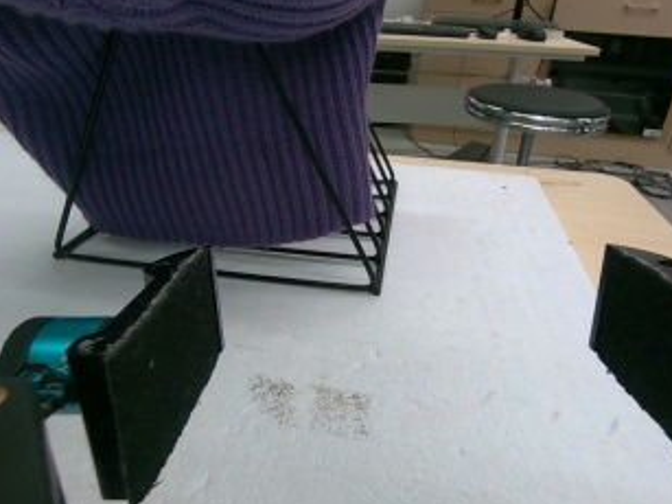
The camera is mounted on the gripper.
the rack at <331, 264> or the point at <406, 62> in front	The rack at <331, 264>.
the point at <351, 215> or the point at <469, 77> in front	The point at <351, 215>.
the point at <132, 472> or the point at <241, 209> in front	The point at <132, 472>.
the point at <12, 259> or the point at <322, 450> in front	The point at <322, 450>.
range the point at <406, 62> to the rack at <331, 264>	227.7 centimetres.
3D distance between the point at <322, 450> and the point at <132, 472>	11.4 centimetres.
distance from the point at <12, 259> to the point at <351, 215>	19.9 centimetres.
